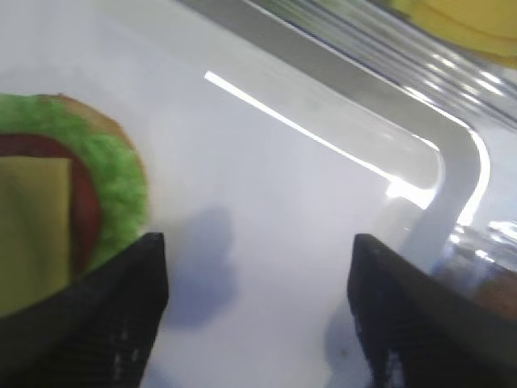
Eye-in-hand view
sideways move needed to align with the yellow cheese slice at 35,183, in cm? left by 9.6 centimetres
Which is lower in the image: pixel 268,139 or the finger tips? the finger tips
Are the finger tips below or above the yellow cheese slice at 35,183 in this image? below
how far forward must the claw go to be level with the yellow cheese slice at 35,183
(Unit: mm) 54 millimetres
